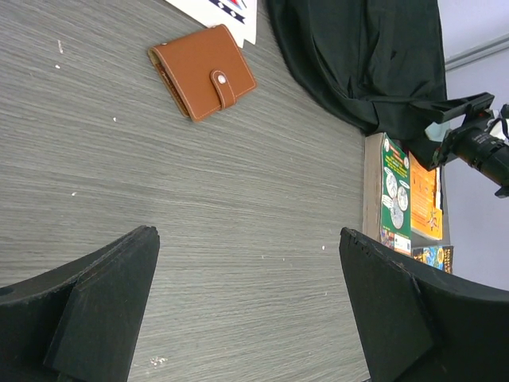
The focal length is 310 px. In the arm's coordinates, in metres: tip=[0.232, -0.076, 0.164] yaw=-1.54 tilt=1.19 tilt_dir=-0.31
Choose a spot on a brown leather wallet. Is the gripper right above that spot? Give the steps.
Brown leather wallet: pixel (202, 68)
Where the gripper would land: (131, 240)
Offset right in the picture ≈ 0.052 m
Offset up in the picture ≈ 0.175 m
Picture right, in the arm's axes = (cos(yaw), sin(yaw)) = (cos(-1.54), sin(-1.54)) = (0.031, -1.000)
Picture up, in the arm's axes = (-sin(yaw), cos(yaw)) = (1.000, 0.031)
Move = offset right × picture right + offset up × picture up = 0.052 × (0.031, -1.000) + 0.175 × (1.000, 0.031) = (0.177, -0.047) m
Goal = tip + move = (0.232, -0.076) + (0.177, -0.047) = (0.409, -0.123) m
Length of the move = √(0.177² + (-0.047)²) = 0.183 m
Lined up (within 0.02 m)? 0.183 ≥ 0.02, so no
